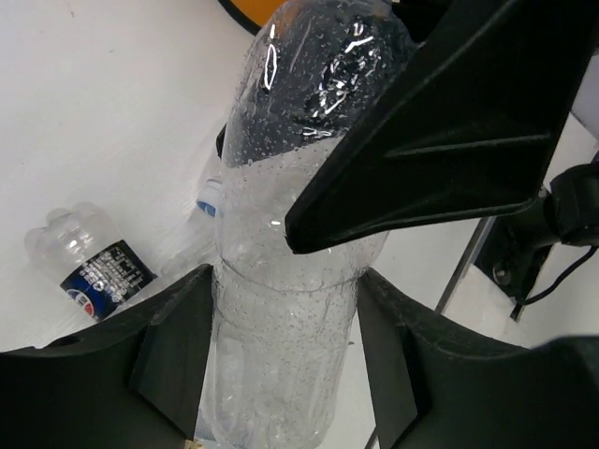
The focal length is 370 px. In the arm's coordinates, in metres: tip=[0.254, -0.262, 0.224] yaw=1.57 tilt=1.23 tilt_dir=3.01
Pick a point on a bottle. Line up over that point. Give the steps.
Bottle: at (81, 252)
Where the gripper would land: (287, 269)
Gap right in the image ≈ -0.107 m
Gap up in the image ≈ 0.038 m
Image right, in the arm's axes = (cos(yaw), sin(yaw)) = (cos(1.57), sin(1.57)) = (0.001, 1.000)
Image up, in the arm's axes = (-sin(yaw), cos(yaw)) = (-1.000, 0.001)
Move = gap right × image right + gap up × image up = -0.107 × (0.001, 1.000) + 0.038 × (-1.000, 0.001) = (-0.038, -0.107) m
Goal = tip + move = (0.254, -0.262) + (-0.038, -0.107) = (0.216, -0.369) m
Distance to move = √((-0.038)² + (-0.107)²) = 0.114 m
Lined up before moving (within 0.02 m)? 0.114 ≥ 0.02, so no
